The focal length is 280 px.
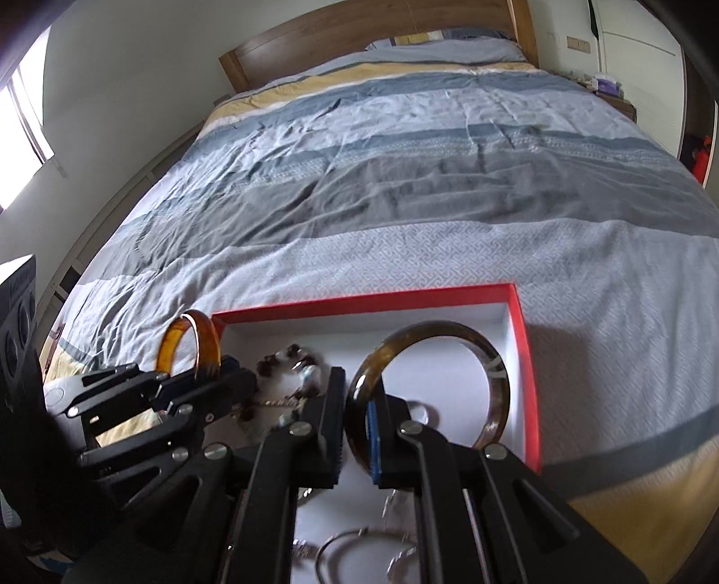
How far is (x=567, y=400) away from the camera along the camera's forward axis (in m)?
0.113

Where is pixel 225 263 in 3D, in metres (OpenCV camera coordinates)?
(-0.148, -0.045, 0.288)

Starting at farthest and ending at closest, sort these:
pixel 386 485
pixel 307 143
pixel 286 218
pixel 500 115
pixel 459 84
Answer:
pixel 459 84 → pixel 307 143 → pixel 500 115 → pixel 286 218 → pixel 386 485

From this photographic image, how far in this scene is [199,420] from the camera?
105 millimetres

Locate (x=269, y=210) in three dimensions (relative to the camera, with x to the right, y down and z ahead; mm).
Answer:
(-112, -120, 333)

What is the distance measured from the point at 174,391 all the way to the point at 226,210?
0.340m

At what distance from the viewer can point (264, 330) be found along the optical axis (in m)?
0.194

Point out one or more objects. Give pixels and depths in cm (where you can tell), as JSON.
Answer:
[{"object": "window", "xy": [23, 117]}, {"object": "red-rimmed box", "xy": [521, 324], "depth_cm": 11.2}, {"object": "beaded bracelet", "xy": [287, 359]}, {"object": "amber bangle", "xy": [207, 337]}, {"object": "dark brown marbled bangle", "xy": [494, 372]}]

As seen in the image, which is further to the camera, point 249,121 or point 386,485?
point 249,121

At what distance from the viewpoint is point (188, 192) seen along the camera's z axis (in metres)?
0.553

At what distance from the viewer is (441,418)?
0.136 m

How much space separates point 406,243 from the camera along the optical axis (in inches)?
8.57

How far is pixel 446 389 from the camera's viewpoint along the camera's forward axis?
0.144 metres

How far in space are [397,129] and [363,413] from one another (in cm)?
45.0

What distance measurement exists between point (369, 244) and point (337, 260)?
3.1 centimetres

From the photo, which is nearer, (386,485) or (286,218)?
(386,485)

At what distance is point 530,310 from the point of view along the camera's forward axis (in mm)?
150

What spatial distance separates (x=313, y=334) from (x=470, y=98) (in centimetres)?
59.4
